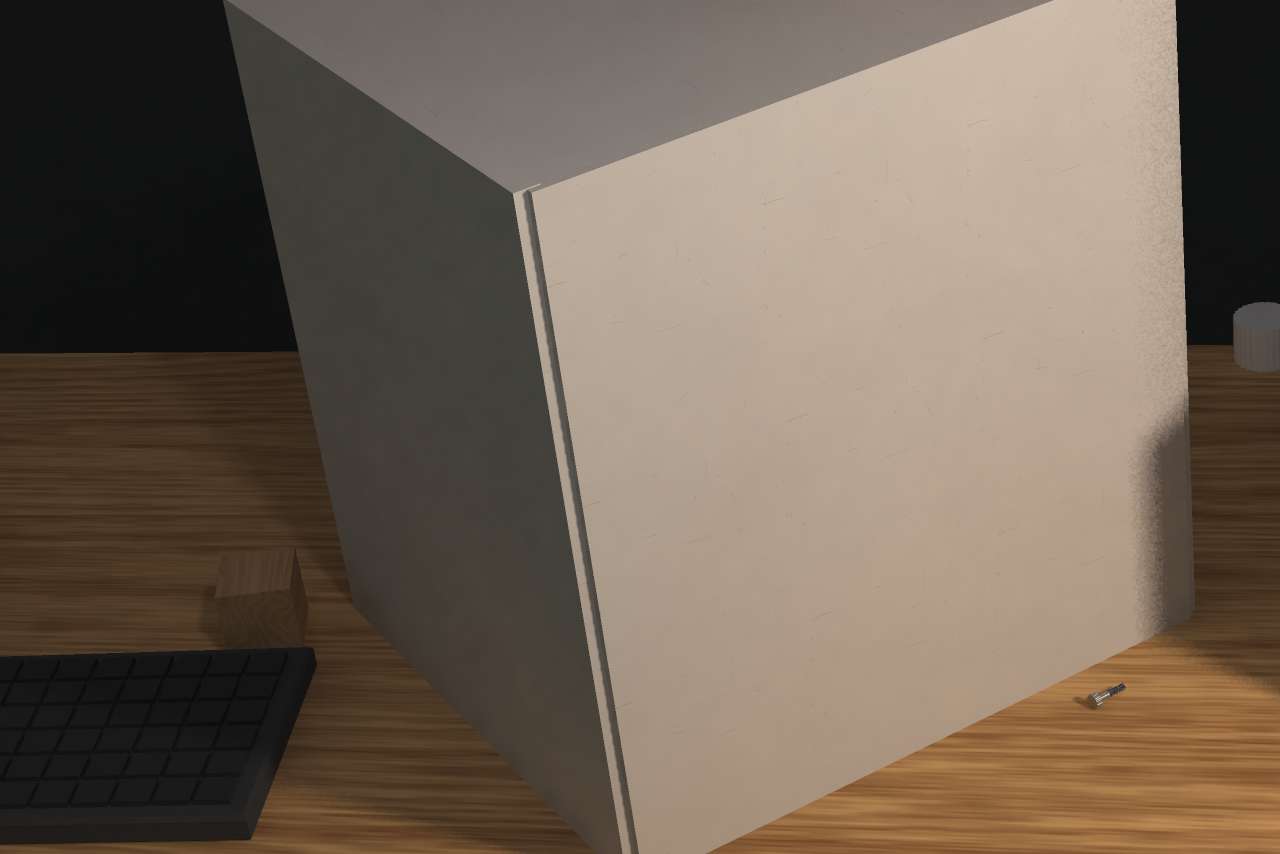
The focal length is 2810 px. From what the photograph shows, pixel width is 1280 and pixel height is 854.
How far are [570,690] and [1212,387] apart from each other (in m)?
0.469

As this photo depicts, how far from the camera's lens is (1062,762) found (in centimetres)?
121.2

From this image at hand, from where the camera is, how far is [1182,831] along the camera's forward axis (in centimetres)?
116.3

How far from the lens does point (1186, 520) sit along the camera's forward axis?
126.3cm

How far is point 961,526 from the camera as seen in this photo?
1.192 metres

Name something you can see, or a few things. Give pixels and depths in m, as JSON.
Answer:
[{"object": "bolt", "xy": [1098, 699], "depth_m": 1.237}]

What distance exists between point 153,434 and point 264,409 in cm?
6.3

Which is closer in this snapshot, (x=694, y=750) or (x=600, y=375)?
(x=600, y=375)

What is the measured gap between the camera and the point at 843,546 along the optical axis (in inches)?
45.73

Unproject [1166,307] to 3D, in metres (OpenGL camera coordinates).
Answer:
(0.226, 0.051, -1.204)

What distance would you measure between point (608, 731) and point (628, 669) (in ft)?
0.099

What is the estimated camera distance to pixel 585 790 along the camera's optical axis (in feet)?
3.878

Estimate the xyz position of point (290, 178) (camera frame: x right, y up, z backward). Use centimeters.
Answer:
(-15.3, 10.9, -123.2)

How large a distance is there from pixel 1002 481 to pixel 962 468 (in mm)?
25

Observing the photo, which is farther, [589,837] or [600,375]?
[589,837]

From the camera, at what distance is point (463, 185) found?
105.5 centimetres

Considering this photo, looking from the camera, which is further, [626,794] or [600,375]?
[626,794]

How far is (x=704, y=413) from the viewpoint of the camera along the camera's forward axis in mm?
1096
